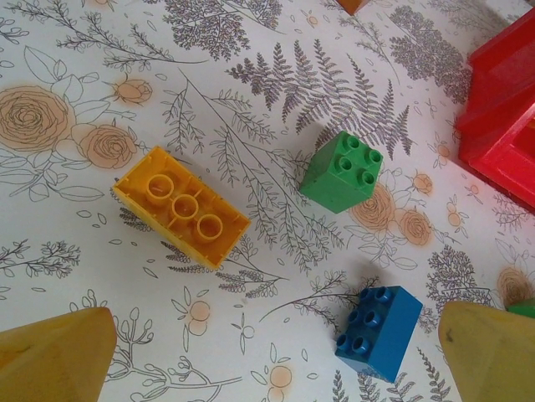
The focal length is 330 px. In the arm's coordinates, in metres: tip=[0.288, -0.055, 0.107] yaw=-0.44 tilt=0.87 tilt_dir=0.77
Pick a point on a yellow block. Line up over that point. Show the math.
Yellow block: pixel (181, 207)
Where the gripper would land: (210, 320)
Error right in the picture ≈ -0.022 m
Error up in the picture ≈ 0.056 m
Picture right, in the arm's axes = (cos(yaw), sin(yaw)) = (cos(-0.44), sin(-0.44)) = (0.905, -0.426)
Picture up, in the arm's axes = (-sin(yaw), cos(yaw)) = (0.426, 0.905)
Move = error right × picture right + error up × picture up = -0.022 × (0.905, -0.426) + 0.056 × (0.426, 0.905) = (0.004, 0.060) m
New position = tip + move = (0.288, -0.055) + (0.004, 0.060) = (0.292, 0.005) m
Length of the move = √(0.004² + 0.060²) = 0.060 m
Lined up before the move (within 0.02 m)? 0.060 ≥ 0.02, so no
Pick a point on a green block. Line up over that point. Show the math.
Green block: pixel (340, 172)
Where the gripper would land: (210, 320)
Error right in the picture ≈ 0.060 m
Error up in the picture ≈ 0.078 m
Picture right, in the arm's axes = (cos(yaw), sin(yaw)) = (cos(-0.44), sin(-0.44)) = (0.905, -0.426)
Picture up, in the arm's axes = (-sin(yaw), cos(yaw)) = (0.426, 0.905)
Move = error right × picture right + error up × picture up = 0.060 × (0.905, -0.426) + 0.078 × (0.426, 0.905) = (0.088, 0.045) m
New position = tip + move = (0.288, -0.055) + (0.088, 0.045) = (0.376, -0.010) m
Length of the move = √(0.088² + 0.045²) = 0.099 m
Lined up before the move (within 0.02 m)? 0.099 ≥ 0.02, so no
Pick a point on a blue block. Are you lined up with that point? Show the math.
Blue block: pixel (378, 331)
Where the gripper would land: (210, 320)
Error right in the picture ≈ 0.085 m
Error up in the picture ≈ -0.006 m
Picture right, in the arm's axes = (cos(yaw), sin(yaw)) = (cos(-0.44), sin(-0.44)) = (0.905, -0.426)
Picture up, in the arm's axes = (-sin(yaw), cos(yaw)) = (0.426, 0.905)
Move = error right × picture right + error up × picture up = 0.085 × (0.905, -0.426) + (-0.006) × (0.426, 0.905) = (0.074, -0.042) m
New position = tip + move = (0.288, -0.055) + (0.074, -0.042) = (0.362, -0.097) m
Length of the move = √(0.074² + (-0.042)²) = 0.085 m
Lined up (within 0.02 m)? 0.085 ≥ 0.02, so no
